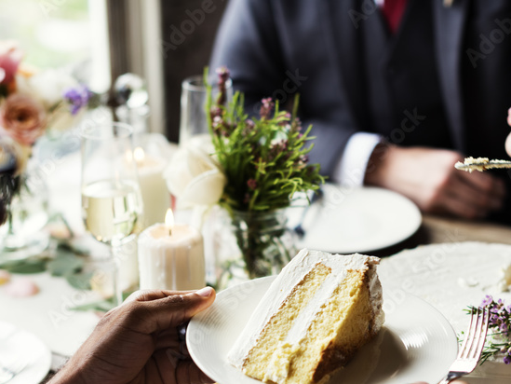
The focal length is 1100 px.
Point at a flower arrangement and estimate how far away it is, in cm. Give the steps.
Location: (247, 176)
Edge pixels: (226, 70), (258, 277)
Span in the image = √((258 − 226)² + (277 − 70)²) = 209 px
Actual span ≈ 21.6 cm
Depth = focal length × actual span / span in the image = 1100 × 21.6 / 209 = 113.7 cm
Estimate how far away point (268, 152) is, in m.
1.124
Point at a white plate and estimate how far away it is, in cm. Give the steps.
Location: (358, 379)
Edge pixels: (187, 346), (453, 357)
Span in the image = √((453 − 187)² + (357 − 346)²) = 266 px
Actual span ≈ 20.7 cm
Depth = focal length × actual span / span in the image = 1100 × 20.7 / 266 = 85.6 cm
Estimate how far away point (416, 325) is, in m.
0.878
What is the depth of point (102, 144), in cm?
110.3
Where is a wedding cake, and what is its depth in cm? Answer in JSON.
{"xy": [469, 290], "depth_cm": 105.0}
